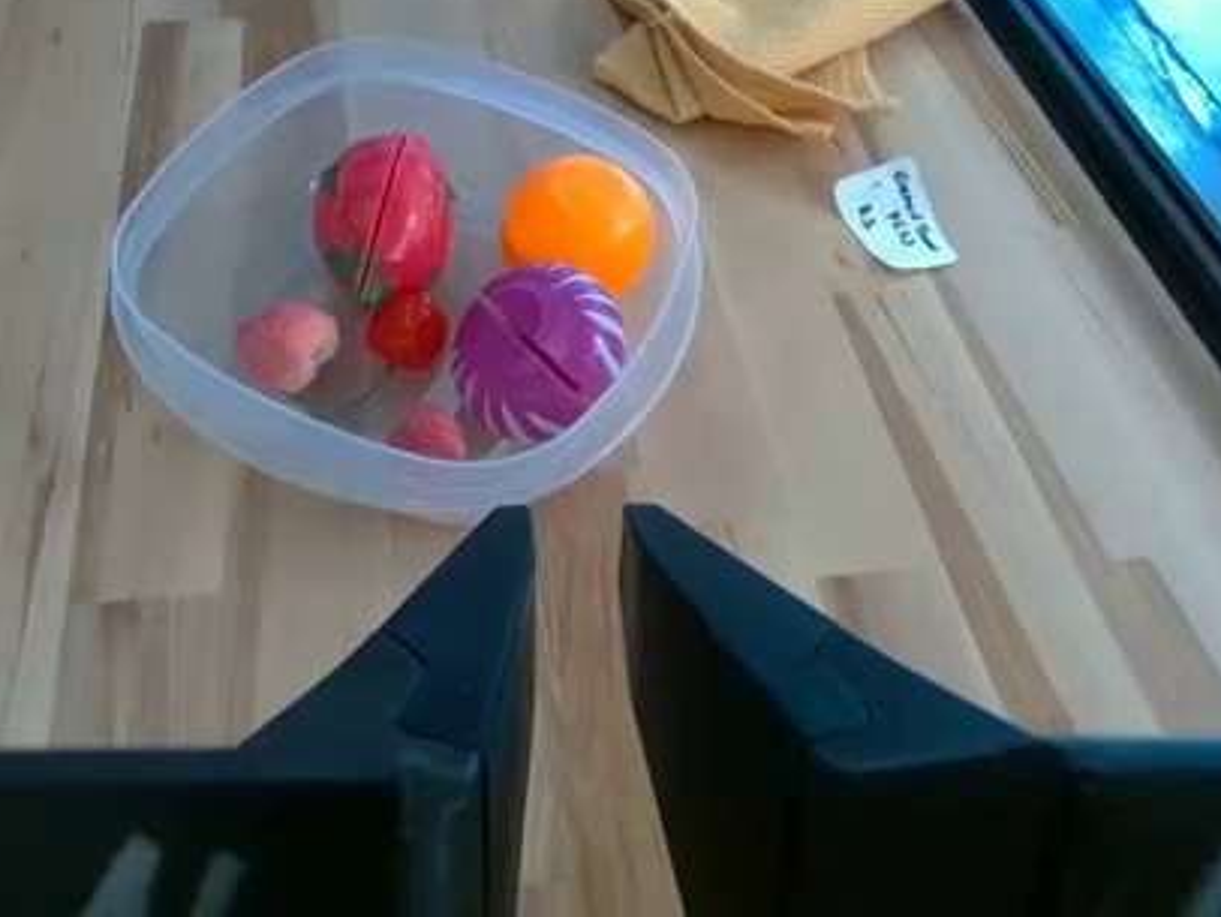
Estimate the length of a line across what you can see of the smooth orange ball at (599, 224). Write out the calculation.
Physical span: about 5.2 cm
Opposite edges: (511, 196), (654, 242)
Apparent span = sqrt((654 - 511)^2 + (242 - 196)^2) = 150 px
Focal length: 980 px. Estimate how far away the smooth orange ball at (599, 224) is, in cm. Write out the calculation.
Distance = focal length * physical span / apparent span = 980 * 5.2 / 150 = 34.0 cm
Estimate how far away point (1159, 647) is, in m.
0.30
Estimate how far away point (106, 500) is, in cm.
30.1
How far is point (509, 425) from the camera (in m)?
0.30
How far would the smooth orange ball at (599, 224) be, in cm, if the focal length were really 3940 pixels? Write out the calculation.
Distance = focal length * physical span / apparent span = 3940 * 5.2 / 150 = 136.6 cm
